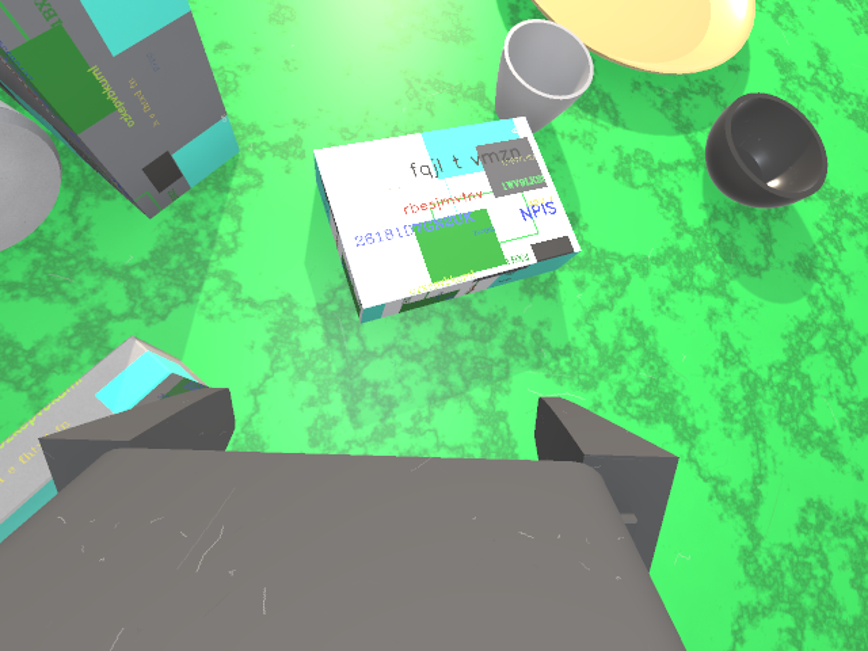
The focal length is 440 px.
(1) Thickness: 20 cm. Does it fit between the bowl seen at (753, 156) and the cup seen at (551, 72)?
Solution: No
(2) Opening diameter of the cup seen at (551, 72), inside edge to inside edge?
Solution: 5 cm
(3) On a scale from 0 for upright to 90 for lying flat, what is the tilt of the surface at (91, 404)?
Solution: 90°
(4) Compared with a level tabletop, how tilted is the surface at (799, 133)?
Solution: 85°
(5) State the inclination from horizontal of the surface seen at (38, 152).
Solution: 90°
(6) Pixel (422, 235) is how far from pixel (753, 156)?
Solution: 28 cm
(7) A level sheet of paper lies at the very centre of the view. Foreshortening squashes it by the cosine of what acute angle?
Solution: 19°
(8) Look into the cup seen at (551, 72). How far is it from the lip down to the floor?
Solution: 4 cm
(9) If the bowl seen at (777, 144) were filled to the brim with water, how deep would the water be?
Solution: 3 cm
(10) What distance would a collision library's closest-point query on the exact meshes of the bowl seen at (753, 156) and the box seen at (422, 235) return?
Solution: 13 cm
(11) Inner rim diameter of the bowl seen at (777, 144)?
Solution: 7 cm
